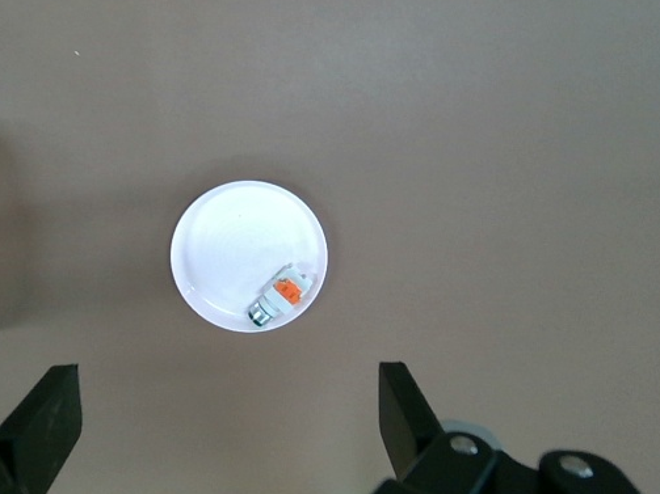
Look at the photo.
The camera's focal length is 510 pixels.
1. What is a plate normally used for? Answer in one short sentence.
It is used for holding or serving food.
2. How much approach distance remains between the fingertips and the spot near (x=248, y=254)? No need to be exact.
About 442 mm, forward only.
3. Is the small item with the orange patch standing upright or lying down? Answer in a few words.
Lying down
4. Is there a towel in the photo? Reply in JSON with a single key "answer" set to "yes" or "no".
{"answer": "no"}
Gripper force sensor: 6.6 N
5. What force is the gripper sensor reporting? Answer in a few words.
6.6 N
